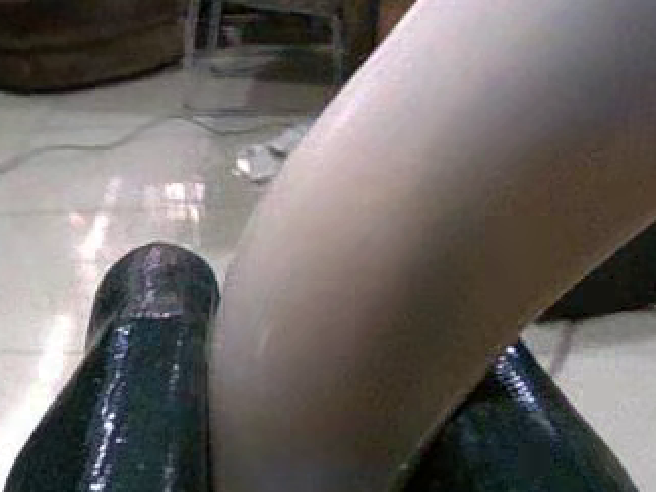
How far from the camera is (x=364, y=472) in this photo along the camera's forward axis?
66mm

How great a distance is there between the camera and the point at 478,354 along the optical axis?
0.063 m

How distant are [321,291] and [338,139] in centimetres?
1.2

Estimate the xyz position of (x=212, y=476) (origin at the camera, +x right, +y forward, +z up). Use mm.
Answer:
(-10, 68, -19)

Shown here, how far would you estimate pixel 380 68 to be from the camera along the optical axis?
64 millimetres

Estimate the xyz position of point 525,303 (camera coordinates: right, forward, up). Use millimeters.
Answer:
(14, 63, -4)

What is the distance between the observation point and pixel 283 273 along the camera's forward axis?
6.2 centimetres

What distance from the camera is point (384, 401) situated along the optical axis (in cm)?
6.2

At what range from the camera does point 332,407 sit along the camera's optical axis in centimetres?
6.2

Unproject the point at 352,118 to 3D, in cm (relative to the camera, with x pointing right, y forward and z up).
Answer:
(0.2, 6.2, 1.0)

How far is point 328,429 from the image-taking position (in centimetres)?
6.3

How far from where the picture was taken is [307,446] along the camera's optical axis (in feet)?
0.209

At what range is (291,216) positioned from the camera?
0.206 feet
